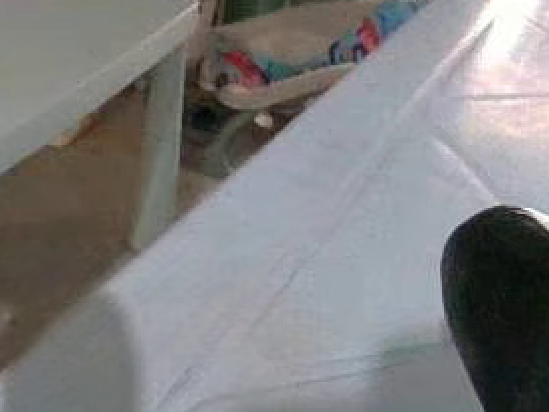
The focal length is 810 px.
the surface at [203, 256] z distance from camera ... 0.190 m
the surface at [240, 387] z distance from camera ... 0.157 m
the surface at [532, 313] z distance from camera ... 0.087 m
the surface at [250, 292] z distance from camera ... 0.183 m
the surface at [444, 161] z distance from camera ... 0.261 m
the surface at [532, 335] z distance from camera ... 0.087 m
